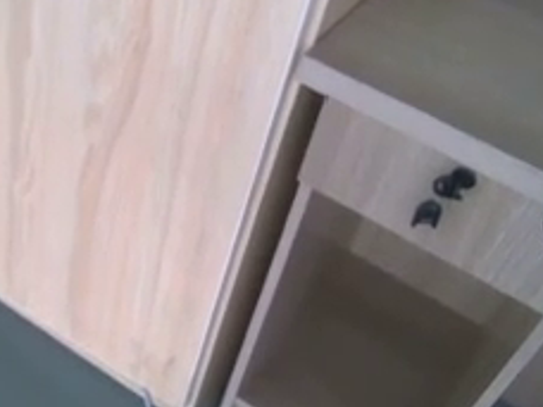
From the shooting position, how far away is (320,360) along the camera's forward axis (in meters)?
1.042

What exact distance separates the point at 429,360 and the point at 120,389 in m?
0.421

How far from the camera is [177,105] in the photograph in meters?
0.724

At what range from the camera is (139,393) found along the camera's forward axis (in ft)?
3.449

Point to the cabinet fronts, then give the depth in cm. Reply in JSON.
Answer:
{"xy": [125, 86], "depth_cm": 73.8}

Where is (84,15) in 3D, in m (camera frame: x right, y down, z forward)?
(-0.173, -0.171, 0.713)

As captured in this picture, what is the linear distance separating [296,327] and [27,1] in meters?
0.554

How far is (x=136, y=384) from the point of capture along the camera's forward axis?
994mm

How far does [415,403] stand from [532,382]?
219 mm

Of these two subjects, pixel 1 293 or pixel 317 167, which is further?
pixel 1 293

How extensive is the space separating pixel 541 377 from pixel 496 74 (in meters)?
0.600

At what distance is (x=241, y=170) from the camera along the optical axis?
73.2 centimetres

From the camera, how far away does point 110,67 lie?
28.87 inches

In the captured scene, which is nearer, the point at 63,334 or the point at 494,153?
the point at 494,153

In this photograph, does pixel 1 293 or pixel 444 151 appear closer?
pixel 444 151

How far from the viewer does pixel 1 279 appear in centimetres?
100.6

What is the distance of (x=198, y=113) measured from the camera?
716 mm

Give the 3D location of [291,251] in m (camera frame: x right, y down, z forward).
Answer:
(0.017, 0.050, 0.805)
